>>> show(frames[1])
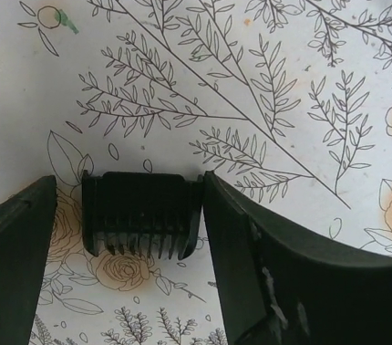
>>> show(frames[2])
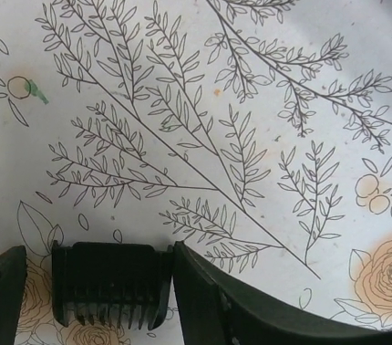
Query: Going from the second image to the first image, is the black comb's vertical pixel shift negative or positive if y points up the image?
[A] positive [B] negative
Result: A
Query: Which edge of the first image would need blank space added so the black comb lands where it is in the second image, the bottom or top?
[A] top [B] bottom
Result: A
